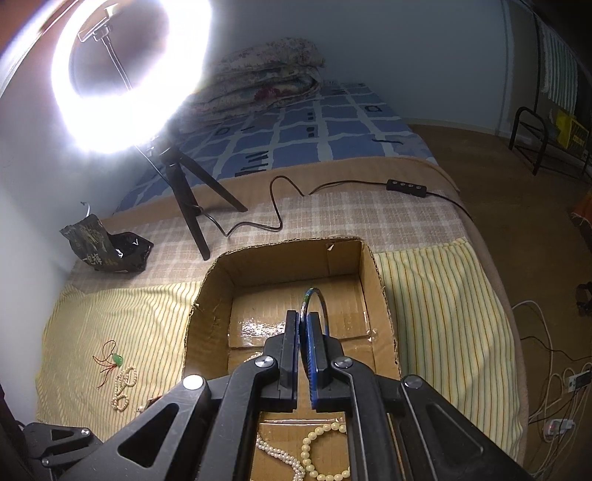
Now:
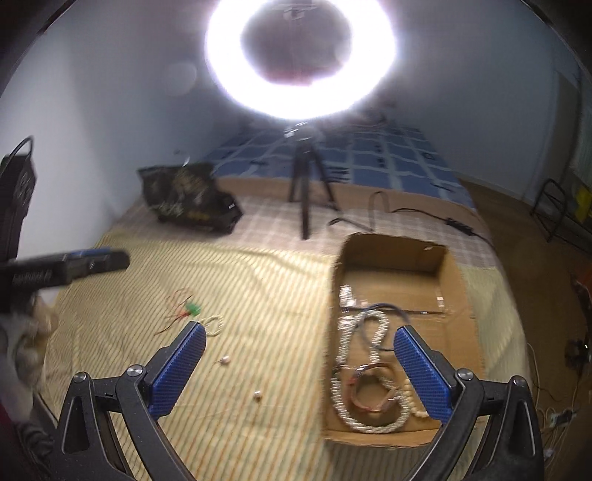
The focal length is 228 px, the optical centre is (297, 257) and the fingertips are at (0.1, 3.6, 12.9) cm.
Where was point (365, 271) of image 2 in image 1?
[263, 292]
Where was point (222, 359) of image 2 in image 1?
[140, 409]
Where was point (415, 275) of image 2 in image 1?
[330, 283]
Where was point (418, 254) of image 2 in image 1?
[325, 255]
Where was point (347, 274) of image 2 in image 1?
[238, 301]
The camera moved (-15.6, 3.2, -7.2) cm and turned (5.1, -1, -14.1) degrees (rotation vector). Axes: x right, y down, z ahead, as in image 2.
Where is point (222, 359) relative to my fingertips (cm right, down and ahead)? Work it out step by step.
In image 1: (140, 409)
Lens distortion: too large to triangulate
Depth by eye ~ 25.7 cm
Right of the camera ~ -9.5 cm
Down from the camera ~ 13.0 cm
From the fingertips = (right, down, depth) - fingertips = (-9.5, 13.0, 25.7) - (0.1, 3.6, 12.9) = (-9.6, 9.4, 12.8) cm
Between the fingers? no
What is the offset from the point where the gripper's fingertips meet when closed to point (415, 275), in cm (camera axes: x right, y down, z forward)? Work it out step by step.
In image 1: (330, 283)
Lens distortion: too large to triangulate
Depth by eye ~ 32.6 cm
Right of the camera ~ 18.6 cm
Down from the camera ~ 2.9 cm
From the fingertips = (right, down, depth) - fingertips = (18.6, 2.9, 32.6) - (0.1, 3.6, 12.9) = (18.5, -0.7, 19.7) cm
Between the fingers? no
